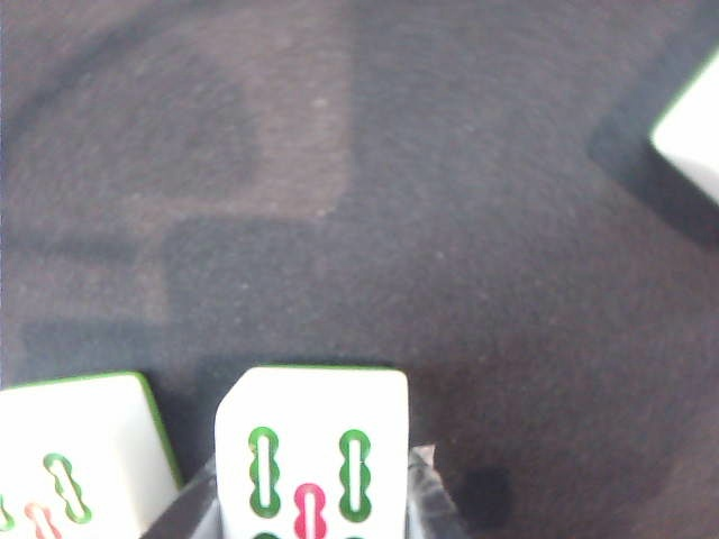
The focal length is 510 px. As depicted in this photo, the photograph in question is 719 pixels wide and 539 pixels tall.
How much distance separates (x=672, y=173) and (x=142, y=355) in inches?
4.31

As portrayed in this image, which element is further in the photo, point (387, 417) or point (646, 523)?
point (646, 523)

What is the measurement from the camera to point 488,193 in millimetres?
94

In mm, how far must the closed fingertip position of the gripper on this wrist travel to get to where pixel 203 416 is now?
33

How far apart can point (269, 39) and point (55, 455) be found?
0.276ft

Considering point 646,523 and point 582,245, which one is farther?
point 646,523

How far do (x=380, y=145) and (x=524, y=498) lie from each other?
0.279ft

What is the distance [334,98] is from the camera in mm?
90

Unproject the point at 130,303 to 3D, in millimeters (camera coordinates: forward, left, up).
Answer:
(104, 49, -7)

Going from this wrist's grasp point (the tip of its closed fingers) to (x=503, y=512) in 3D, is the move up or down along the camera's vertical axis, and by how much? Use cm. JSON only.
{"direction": "down", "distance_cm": 1.8}

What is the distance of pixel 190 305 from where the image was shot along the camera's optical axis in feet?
0.341

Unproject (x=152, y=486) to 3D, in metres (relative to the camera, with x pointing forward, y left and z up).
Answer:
(0.104, 0.044, -0.044)

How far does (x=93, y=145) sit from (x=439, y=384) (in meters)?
0.082

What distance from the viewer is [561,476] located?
0.114 metres

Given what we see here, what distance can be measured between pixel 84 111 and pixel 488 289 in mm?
82

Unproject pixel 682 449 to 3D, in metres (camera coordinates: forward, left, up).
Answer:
(0.111, -0.068, -0.039)

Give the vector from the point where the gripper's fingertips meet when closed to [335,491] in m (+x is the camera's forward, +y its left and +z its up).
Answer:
(-0.011, -0.004, 0.002)

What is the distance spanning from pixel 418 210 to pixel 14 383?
9.5 cm

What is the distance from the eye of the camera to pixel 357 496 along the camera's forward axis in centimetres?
8.4

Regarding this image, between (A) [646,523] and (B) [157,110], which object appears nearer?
(B) [157,110]

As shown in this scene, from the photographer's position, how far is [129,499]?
0.098 meters

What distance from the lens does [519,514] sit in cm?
11.8

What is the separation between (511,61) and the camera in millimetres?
86

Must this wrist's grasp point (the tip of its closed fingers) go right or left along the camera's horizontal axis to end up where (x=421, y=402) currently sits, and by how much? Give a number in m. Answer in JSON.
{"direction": "right", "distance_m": 0.021}

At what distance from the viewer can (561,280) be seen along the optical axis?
3.90 inches
